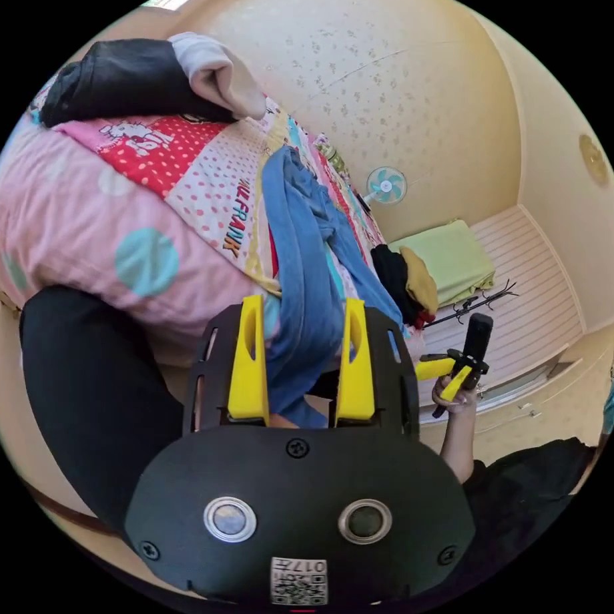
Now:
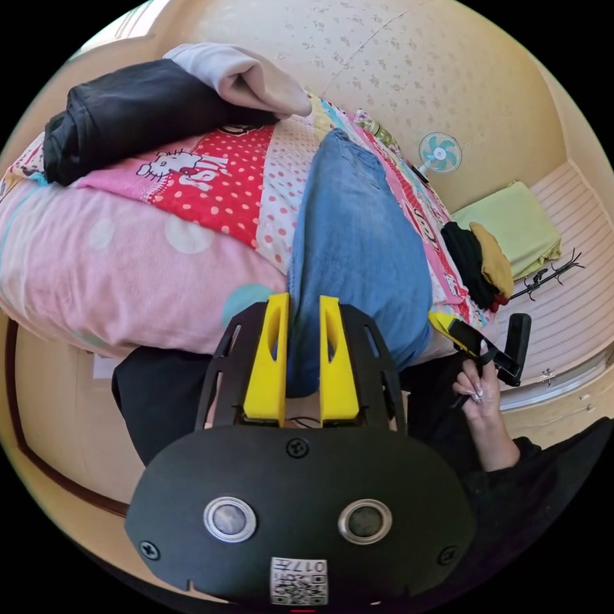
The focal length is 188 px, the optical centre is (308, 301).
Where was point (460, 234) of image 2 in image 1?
[388, 255]
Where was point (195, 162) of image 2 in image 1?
[146, 134]
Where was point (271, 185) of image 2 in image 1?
[200, 165]
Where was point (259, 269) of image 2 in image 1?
[160, 220]
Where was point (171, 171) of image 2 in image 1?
[124, 135]
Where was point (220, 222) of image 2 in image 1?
[143, 177]
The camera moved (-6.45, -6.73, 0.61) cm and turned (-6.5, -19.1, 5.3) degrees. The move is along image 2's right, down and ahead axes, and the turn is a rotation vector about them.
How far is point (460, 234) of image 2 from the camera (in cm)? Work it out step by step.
Same point in image 1: (388, 255)
Lens distortion: too large to triangulate
Depth by eye: about 73.4 cm
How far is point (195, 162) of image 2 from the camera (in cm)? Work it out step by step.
Same point in image 1: (146, 134)
Lens distortion: too large to triangulate
Depth by eye: about 20.0 cm
